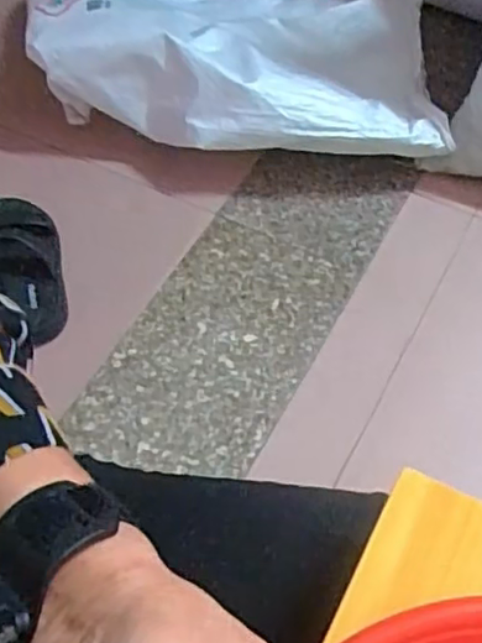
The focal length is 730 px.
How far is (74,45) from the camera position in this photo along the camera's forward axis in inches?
40.24

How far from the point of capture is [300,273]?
40.57 inches

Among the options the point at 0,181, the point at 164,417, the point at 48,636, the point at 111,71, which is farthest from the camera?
the point at 0,181

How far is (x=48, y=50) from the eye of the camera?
1024mm

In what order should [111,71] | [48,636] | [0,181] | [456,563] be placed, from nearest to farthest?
[48,636] < [456,563] < [111,71] < [0,181]

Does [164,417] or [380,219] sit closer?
[164,417]

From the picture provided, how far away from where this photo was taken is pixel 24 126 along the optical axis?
120.5 cm

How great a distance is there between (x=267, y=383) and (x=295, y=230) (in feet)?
0.832

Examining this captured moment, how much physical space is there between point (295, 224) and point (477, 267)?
27.3 centimetres

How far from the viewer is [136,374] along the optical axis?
0.957m

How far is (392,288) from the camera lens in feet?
3.298

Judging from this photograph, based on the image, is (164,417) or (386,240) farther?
(386,240)

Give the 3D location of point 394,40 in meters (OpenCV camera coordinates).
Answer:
(0.254, -0.466, 1.157)

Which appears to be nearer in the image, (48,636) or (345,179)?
(48,636)

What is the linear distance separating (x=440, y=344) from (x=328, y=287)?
174 mm

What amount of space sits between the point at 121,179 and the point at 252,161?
0.205m

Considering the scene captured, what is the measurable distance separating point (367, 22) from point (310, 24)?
0.097 meters

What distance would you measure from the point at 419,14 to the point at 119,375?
86.6cm

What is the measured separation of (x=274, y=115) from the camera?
39.04 inches

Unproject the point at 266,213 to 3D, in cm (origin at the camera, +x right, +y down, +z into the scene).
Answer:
(3.8, -16.2, 107.9)

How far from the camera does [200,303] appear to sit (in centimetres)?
100.5

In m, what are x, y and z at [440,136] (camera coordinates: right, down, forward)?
(0.294, -0.273, 1.033)

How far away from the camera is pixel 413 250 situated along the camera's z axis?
103.6cm
